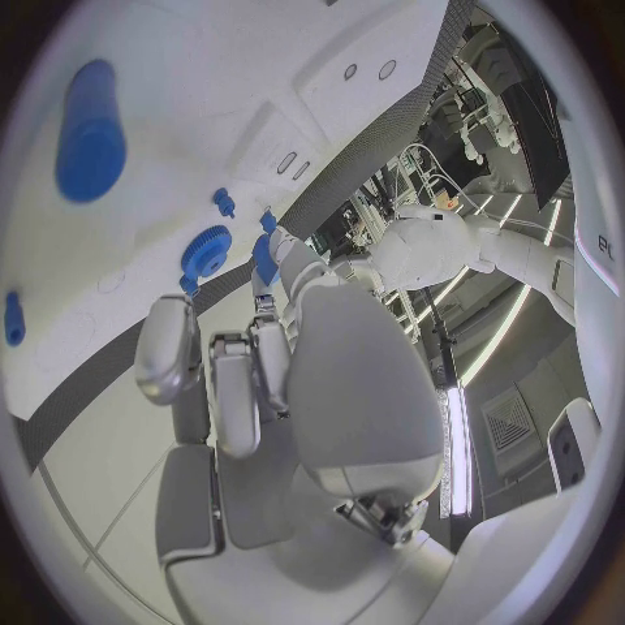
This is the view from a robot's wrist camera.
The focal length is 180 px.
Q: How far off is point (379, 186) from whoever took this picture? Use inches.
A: 25.4 inches, roughly.
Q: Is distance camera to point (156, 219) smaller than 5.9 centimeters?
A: No
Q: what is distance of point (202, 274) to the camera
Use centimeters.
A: I'd estimate 16.5 centimeters.
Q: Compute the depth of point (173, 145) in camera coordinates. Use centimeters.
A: Looks like 5.7 centimeters.
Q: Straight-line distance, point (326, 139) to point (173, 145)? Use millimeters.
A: About 151 millimeters, straight-line.
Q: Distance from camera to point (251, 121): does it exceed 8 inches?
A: No
